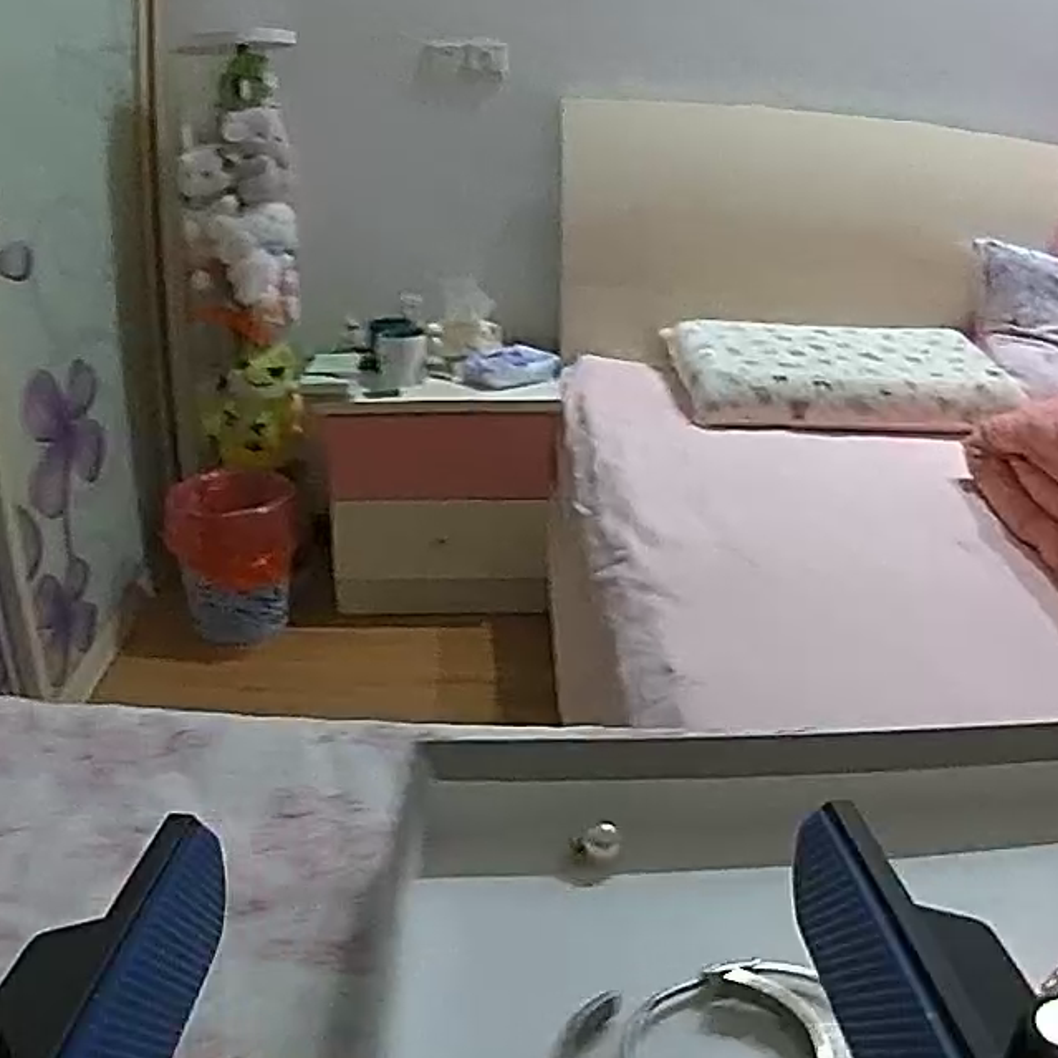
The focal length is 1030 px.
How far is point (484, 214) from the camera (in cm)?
209.6
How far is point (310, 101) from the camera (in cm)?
199.7
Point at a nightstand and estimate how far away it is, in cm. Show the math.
Location: (444, 477)
Opposite edges: (435, 383), (438, 613)
Apparent span = sqrt((438 - 435)^2 + (613 - 383)^2) = 230 px
True span ≈ 46.3 cm
Depth = focal length * true span / apparent span = 1030 * 46.3 / 230 = 207.3 cm
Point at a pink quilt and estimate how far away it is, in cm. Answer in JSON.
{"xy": [765, 573], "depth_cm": 123.8}
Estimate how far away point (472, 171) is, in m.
2.06
